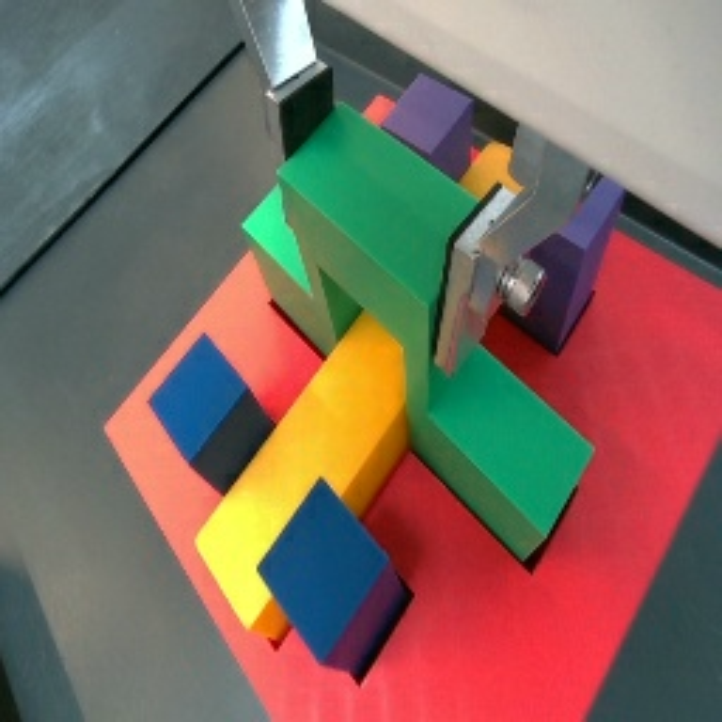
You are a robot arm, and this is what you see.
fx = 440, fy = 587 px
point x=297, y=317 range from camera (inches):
8.9
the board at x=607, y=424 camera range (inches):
7.3
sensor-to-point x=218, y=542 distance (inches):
6.7
